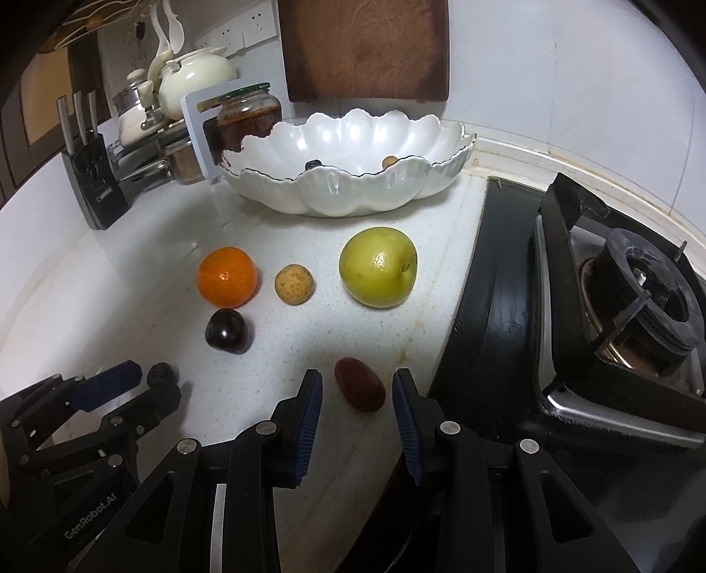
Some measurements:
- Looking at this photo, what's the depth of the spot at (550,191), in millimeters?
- Around 183 mm.
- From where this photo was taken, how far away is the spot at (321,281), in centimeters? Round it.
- Around 20 cm.
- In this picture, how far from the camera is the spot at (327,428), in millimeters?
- Around 125 mm.
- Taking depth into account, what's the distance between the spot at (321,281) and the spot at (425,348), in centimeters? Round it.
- Around 9 cm.
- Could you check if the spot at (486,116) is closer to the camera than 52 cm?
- Yes.
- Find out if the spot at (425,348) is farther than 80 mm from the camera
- Yes.
